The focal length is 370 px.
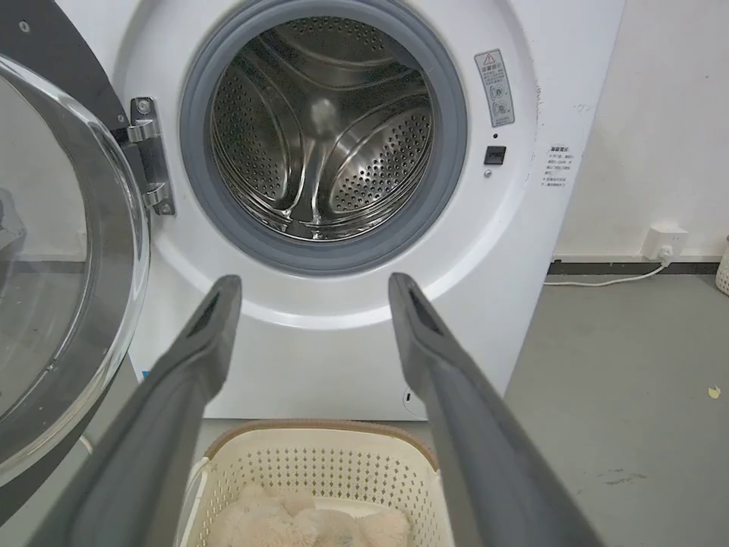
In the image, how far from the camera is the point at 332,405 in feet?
2.042

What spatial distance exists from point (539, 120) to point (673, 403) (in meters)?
0.687

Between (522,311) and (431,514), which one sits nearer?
(431,514)

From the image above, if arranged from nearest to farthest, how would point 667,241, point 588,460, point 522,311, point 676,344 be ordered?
1. point 522,311
2. point 588,460
3. point 676,344
4. point 667,241

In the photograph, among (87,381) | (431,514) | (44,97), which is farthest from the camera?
(431,514)

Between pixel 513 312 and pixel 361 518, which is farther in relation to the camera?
pixel 513 312

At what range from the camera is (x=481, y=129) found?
1.432 ft

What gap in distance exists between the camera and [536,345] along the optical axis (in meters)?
0.896

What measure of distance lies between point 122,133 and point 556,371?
2.904ft

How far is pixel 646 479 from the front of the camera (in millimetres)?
629

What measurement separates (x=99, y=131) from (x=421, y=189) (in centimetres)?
35.7

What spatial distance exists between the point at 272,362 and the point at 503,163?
0.423 metres

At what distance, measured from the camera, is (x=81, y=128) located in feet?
0.760

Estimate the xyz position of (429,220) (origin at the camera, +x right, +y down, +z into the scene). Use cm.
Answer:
(8.2, -6.8, 48.7)

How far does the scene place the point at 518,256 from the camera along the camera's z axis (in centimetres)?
50.1

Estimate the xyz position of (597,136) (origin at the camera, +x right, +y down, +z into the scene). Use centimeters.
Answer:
(58.3, -34.5, 96.9)

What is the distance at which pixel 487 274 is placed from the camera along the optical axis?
0.512 metres

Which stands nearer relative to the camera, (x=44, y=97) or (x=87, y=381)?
(x=44, y=97)

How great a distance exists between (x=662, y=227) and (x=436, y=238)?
0.981 m

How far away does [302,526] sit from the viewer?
384 mm

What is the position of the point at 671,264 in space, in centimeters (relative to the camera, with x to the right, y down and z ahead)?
(92.1, -2.9, 117.9)

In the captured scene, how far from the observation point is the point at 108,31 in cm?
33.5

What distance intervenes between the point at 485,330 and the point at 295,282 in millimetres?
284
